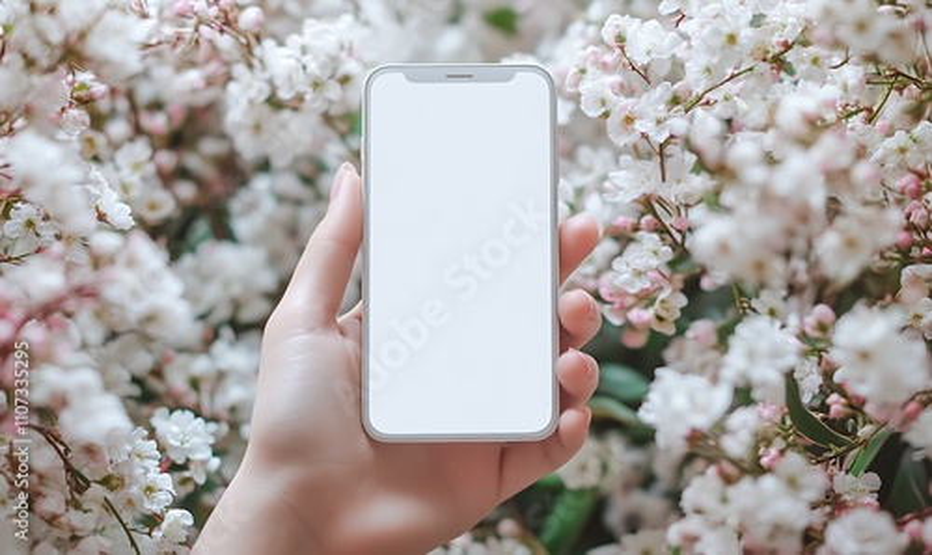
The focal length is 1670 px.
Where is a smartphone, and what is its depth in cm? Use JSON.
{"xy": [459, 252], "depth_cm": 67.4}
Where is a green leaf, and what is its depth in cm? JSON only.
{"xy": [811, 419], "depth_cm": 59.3}
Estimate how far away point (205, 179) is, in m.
0.856
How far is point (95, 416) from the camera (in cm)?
57.4
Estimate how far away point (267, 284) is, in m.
0.831
